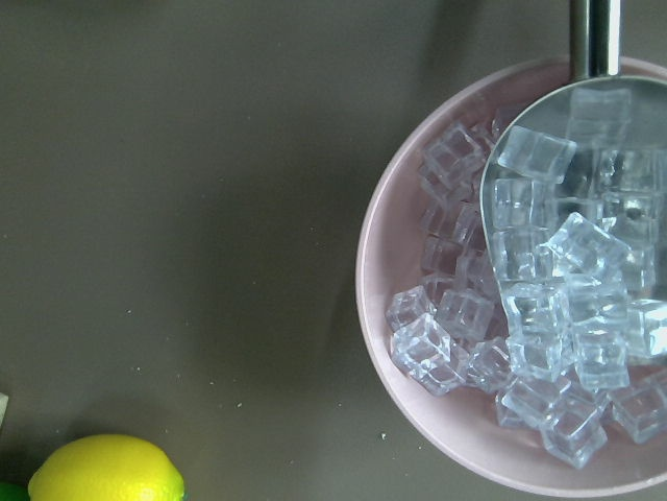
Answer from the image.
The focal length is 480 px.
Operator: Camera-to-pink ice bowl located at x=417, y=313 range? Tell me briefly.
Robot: About 261mm from the camera.
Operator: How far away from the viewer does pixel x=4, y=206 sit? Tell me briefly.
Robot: Somewhere near 333mm.
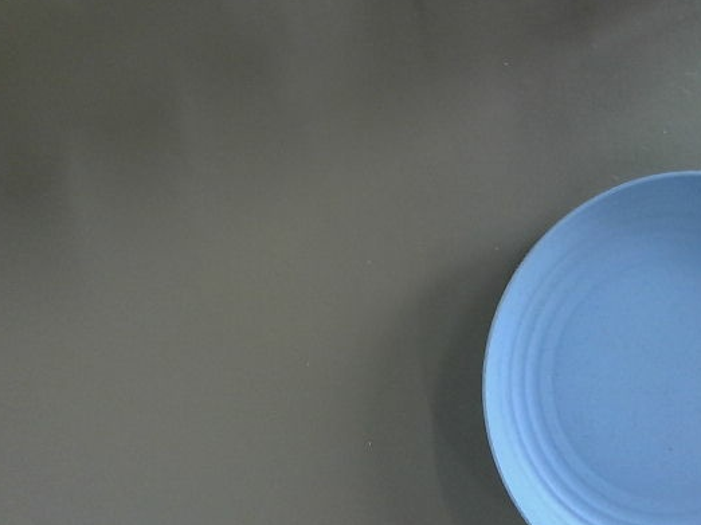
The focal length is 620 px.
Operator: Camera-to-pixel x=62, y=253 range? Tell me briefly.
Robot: About 340mm from the camera.
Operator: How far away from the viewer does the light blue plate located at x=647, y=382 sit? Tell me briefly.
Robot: Somewhere near 347mm.
